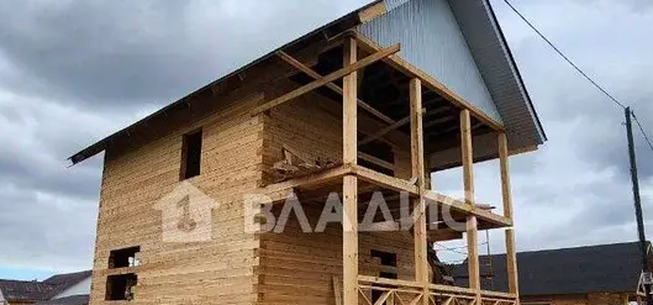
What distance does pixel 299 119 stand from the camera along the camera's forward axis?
12553 mm

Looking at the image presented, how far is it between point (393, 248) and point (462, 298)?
8.65ft

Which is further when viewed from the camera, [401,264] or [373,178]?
[401,264]

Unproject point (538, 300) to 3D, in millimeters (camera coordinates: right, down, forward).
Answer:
(10886, 7622, 29201)

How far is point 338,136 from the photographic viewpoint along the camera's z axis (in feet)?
44.3

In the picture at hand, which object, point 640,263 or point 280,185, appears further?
point 640,263

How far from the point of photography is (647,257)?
2812 cm

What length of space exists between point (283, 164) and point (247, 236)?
5.14 feet

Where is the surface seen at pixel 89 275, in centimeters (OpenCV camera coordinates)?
(-1801, 940, 4303)

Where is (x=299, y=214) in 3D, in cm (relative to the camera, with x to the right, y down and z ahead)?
(-55, 125, 1151)

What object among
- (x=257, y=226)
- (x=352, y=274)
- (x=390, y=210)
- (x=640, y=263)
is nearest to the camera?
(x=352, y=274)

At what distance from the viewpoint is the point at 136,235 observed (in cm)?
1414

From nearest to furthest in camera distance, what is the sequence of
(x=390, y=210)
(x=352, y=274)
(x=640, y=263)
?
(x=352, y=274) → (x=390, y=210) → (x=640, y=263)

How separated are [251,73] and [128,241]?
563 centimetres

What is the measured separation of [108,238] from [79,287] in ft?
105

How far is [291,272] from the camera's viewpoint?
11.4 m

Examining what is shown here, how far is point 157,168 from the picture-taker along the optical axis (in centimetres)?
1420

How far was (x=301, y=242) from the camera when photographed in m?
11.8

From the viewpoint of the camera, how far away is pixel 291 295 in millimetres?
11237

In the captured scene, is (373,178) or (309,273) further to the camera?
(309,273)

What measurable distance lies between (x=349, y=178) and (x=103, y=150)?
9.13 m

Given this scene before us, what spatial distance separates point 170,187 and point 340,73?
5474 millimetres

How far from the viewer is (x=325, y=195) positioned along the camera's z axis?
36.8 feet
